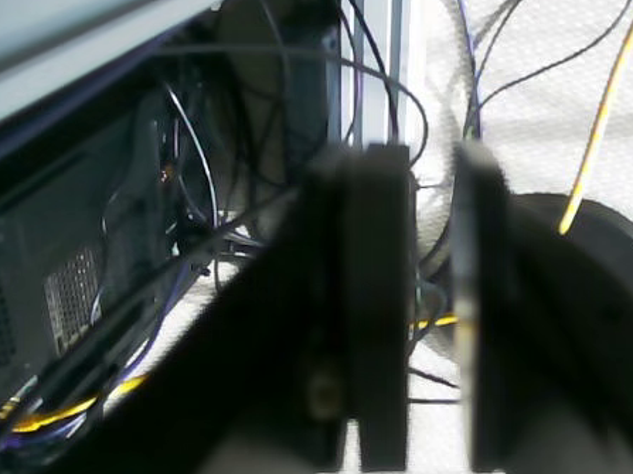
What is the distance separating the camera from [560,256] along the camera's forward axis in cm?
9.0

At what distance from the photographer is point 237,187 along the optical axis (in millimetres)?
741

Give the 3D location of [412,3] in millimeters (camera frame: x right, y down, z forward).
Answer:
(77, -181, 598)

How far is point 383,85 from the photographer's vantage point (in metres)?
0.619

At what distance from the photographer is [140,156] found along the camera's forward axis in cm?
63.8

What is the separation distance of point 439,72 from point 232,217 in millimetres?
237

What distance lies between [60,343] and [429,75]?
34.3 cm

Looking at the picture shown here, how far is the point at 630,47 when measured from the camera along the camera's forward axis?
56.9 cm

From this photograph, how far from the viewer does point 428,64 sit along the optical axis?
62.2 centimetres

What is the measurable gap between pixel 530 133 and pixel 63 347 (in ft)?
1.297

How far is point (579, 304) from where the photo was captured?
81 mm

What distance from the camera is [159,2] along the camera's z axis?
0.792 feet

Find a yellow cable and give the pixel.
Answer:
(626,45)

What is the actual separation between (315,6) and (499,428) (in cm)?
53.8

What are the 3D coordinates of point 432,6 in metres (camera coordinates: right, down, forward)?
(0.092, -0.180, 0.598)
